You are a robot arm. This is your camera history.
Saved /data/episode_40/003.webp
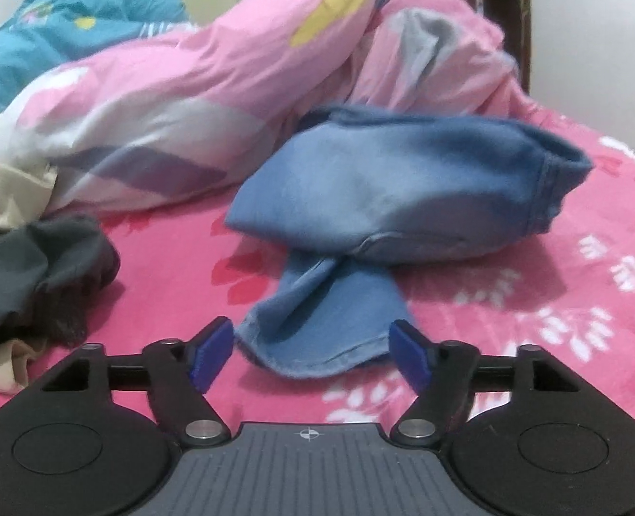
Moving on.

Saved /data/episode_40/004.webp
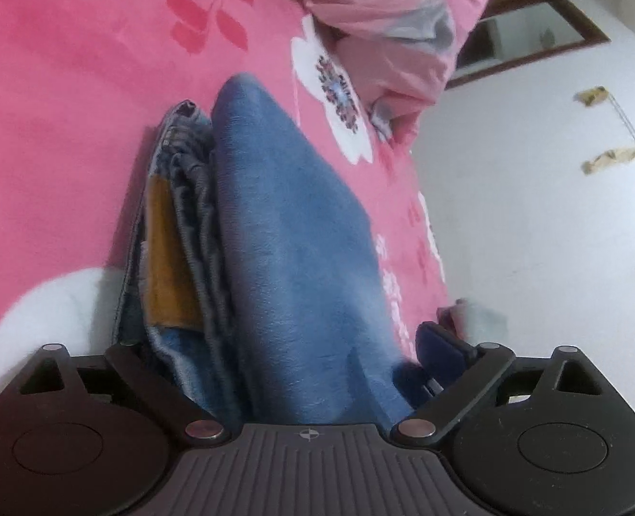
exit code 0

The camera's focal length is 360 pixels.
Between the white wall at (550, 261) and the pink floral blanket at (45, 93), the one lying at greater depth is the white wall.
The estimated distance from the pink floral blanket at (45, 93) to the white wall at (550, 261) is 185.5 centimeters.
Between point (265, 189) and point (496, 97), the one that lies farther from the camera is point (496, 97).
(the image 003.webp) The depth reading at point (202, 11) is 155.5 centimeters.
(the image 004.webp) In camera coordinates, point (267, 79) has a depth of 31.5 centimeters.
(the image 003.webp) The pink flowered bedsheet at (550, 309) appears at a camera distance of 21.1 centimeters.
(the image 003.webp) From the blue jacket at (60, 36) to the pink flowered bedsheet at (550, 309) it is 82.2 centimeters.
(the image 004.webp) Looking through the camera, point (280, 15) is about 38.1 centimeters away.
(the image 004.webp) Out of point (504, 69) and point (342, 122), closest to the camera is point (342, 122).
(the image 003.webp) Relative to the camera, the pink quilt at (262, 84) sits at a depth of 36.4 centimeters.
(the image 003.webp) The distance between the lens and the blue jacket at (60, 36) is 45.4 centimeters.
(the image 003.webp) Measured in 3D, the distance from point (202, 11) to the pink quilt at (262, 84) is 173.8 centimeters.
